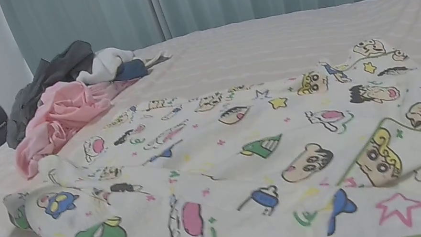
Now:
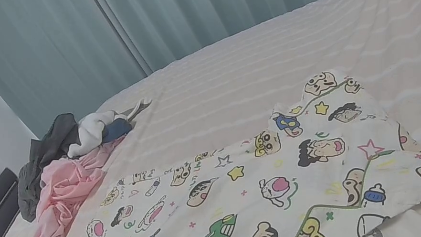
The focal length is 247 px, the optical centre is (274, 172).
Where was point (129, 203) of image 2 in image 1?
[141, 124]
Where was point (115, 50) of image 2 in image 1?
[139, 10]
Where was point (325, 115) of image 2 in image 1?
[373, 73]
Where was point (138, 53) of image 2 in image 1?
[163, 16]
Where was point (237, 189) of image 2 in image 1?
[278, 116]
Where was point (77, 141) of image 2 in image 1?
[88, 70]
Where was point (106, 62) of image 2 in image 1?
[127, 20]
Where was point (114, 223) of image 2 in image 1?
[118, 142]
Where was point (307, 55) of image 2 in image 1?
[347, 36]
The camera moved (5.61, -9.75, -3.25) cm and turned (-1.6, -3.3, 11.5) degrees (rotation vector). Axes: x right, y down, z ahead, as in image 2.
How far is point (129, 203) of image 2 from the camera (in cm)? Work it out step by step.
In image 1: (141, 124)
Lens distortion: too large to triangulate
Estimated depth ≈ 40.1 cm
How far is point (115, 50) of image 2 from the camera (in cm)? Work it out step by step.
In image 1: (139, 10)
Lens distortion: too large to triangulate
Estimated depth ≈ 139.8 cm
